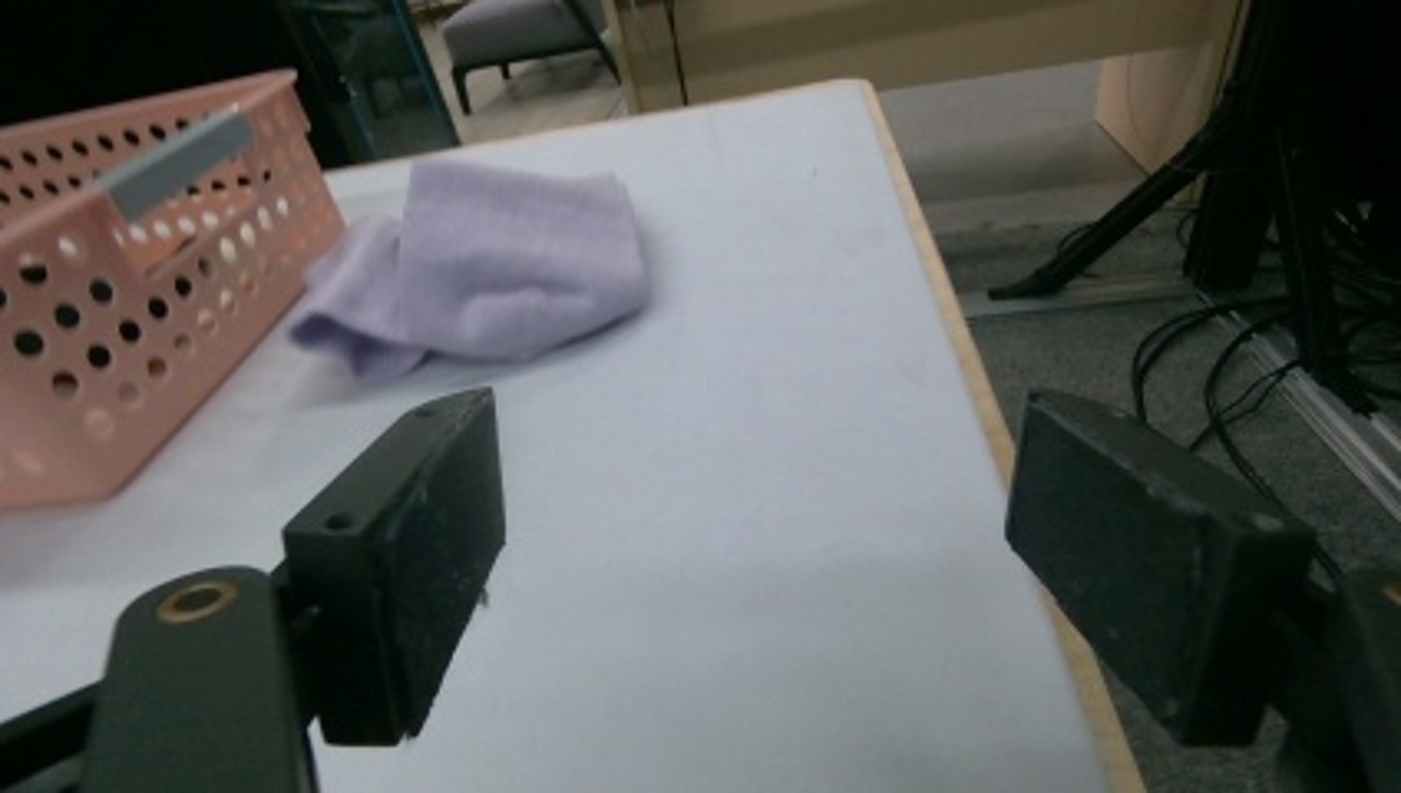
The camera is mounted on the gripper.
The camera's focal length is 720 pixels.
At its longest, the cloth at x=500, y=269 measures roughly 131 millimeters.
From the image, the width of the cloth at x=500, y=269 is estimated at 76 millimeters.
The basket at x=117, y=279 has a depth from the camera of 236 millimeters.
